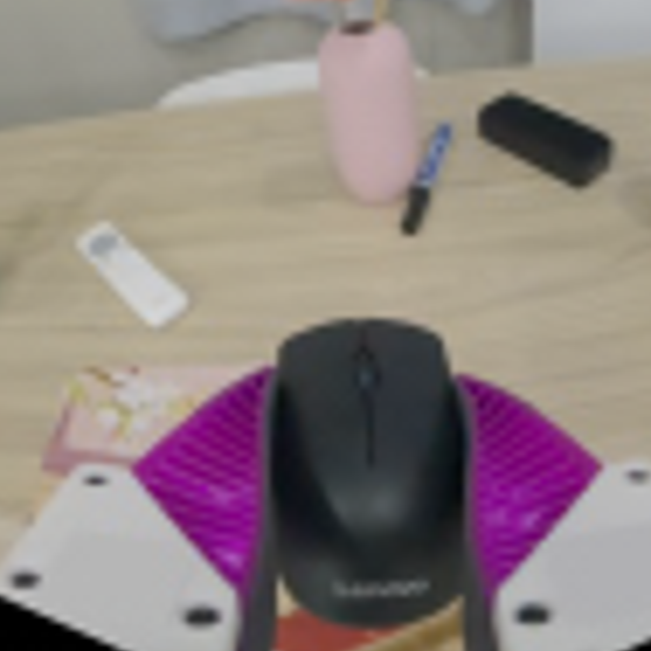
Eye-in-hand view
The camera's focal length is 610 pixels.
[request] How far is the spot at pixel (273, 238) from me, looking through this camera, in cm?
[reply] It's about 48.4 centimeters away.
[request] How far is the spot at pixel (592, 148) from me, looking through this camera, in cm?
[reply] It's about 44.8 centimeters away.
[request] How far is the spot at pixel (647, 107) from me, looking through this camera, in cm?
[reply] It's about 52.0 centimeters away.
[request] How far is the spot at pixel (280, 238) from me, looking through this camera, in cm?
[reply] It's about 48.3 centimeters away.
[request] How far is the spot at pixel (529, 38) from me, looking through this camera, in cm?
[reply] It's about 99.6 centimeters away.
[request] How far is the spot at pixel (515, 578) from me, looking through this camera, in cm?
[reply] It's about 8.3 centimeters away.
